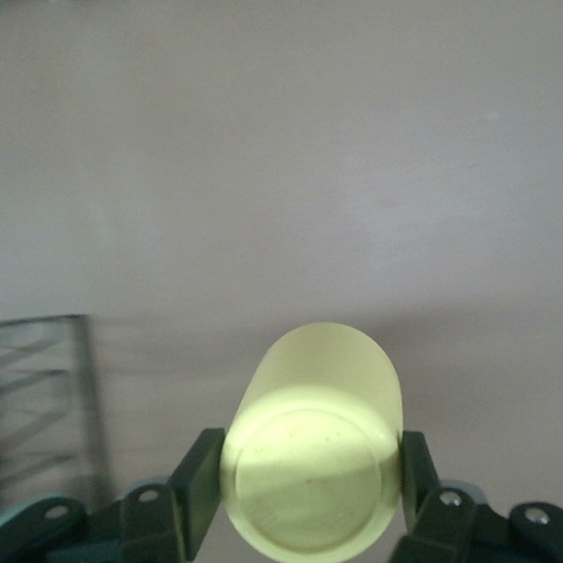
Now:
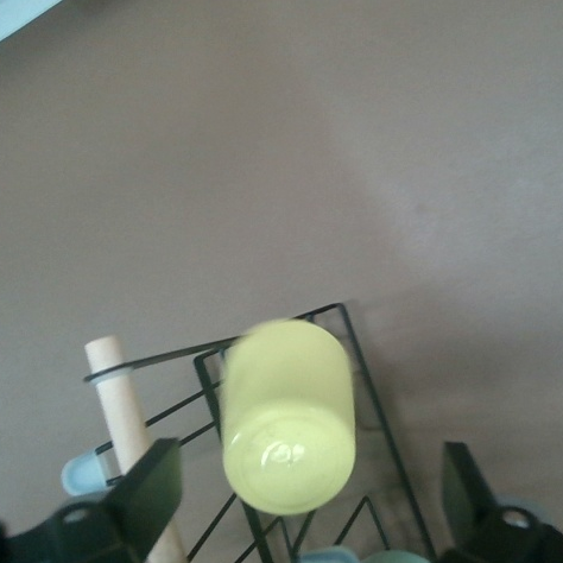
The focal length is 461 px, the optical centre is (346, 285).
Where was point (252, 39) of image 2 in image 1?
[59, 96]
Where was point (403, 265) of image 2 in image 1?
[134, 303]
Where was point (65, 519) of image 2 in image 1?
on the gripper
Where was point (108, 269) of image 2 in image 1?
out of view
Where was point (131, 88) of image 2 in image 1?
out of view
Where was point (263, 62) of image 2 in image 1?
[64, 117]
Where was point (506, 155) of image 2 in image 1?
[218, 245]
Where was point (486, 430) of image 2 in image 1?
[166, 428]
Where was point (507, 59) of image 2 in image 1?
[234, 177]
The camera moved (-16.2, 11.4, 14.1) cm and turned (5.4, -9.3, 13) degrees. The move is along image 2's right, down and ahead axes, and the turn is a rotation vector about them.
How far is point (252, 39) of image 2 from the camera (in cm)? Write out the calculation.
In image 1: (59, 96)
Lens distortion: small
With the camera's turn undone = (59, 96) rotated by (-5.4, 9.3, -13) degrees = (134, 211)
Disparity in y = 211 - 39 = 172 px
Pixels from centre = 211 - 285 = -74 px
Depth = (focal length * move down - pixels from centre * move ahead) / disparity = (461 * 11.4 - (-74) * 14.1) / 172 = (5255.4 - (-1043.4)) / 172 = 6298.8 / 172 = 36.6 cm
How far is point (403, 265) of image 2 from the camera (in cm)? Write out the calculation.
In image 1: (134, 303)
Lens distortion: small
With the camera's turn undone = (134, 303) rotated by (-5.4, 9.3, -13) degrees = (230, 381)
Disparity in x = 230 - 403 = -173 px
Pixels from centre = 230 - 346 = -116 px
Depth = (focal length * move right - pixels from centre * move ahead) / disparity = (461 * (-16.2) - (-116) * 14.1) / (-173) = (-7468.2 - (-1635.6)) / (-173) = -5832.6 / (-173) = 33.7 cm
